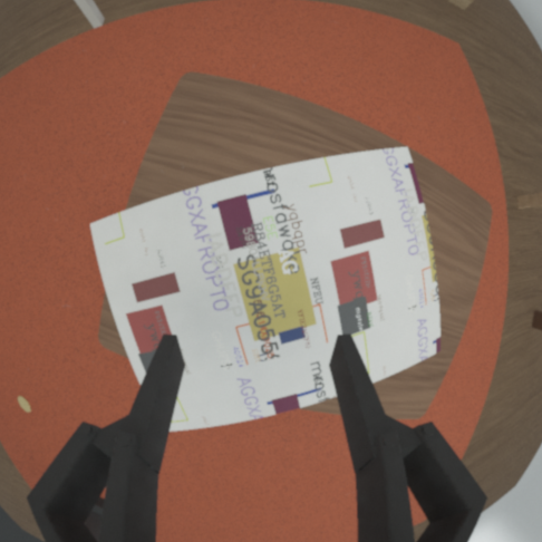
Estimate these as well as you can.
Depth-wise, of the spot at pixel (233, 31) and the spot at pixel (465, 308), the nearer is the spot at pixel (233, 31).
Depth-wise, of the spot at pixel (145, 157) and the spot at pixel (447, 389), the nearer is the spot at pixel (145, 157).
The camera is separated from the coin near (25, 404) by 7.4 inches.
